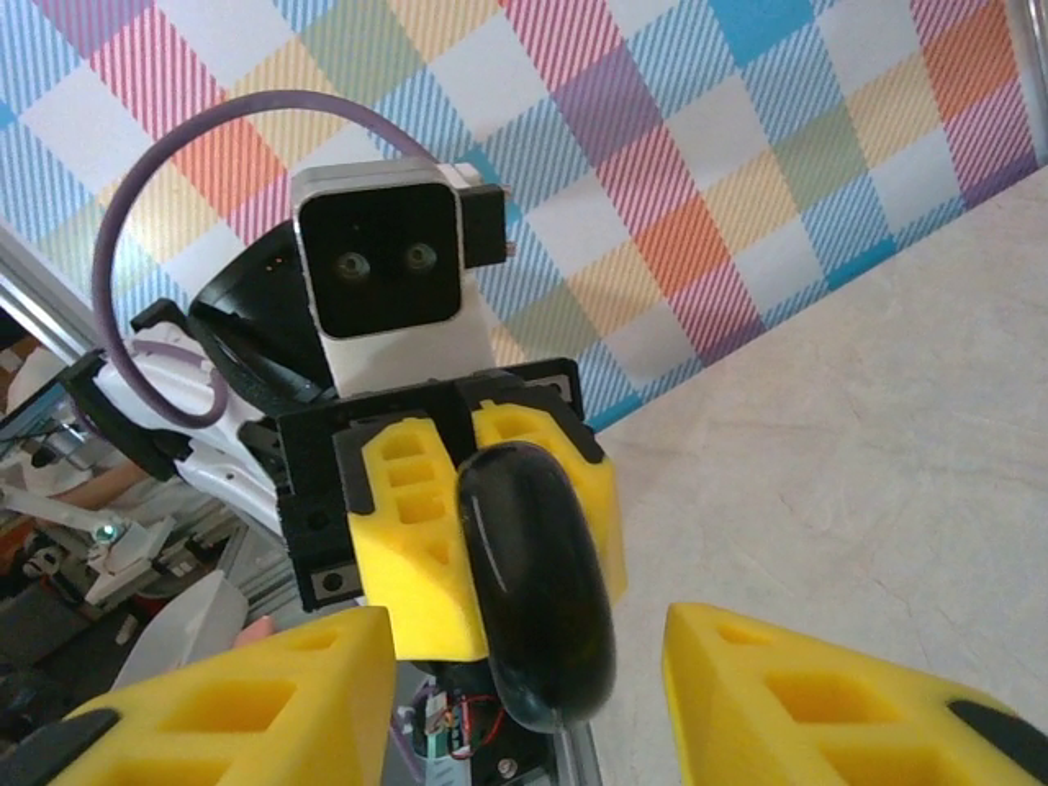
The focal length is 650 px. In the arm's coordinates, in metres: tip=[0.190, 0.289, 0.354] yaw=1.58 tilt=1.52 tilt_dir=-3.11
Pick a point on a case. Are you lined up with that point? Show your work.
Case: pixel (534, 573)
Going straight down, the gripper lands at: (555, 670)
Gap right in the image ≈ 0.002 m
Gap up in the image ≈ 0.011 m
Image right, in the arm's axes = (cos(yaw), sin(yaw)) = (cos(1.58), sin(1.58)) = (-0.009, 1.000)
Image up, in the arm's axes = (-sin(yaw), cos(yaw)) = (-1.000, -0.009)
Move = gap right · image right + gap up · image up = 0.002 · (-0.009, 1.000) + 0.011 · (-1.000, -0.009) = (-0.011, 0.002) m
Goal = tip + move = (0.190, 0.289) + (-0.011, 0.002) = (0.179, 0.291) m
Distance to move = √((-0.011)² + 0.002²) = 0.011 m
Lined up (within 0.02 m)? 0.011 < 0.02, so yes
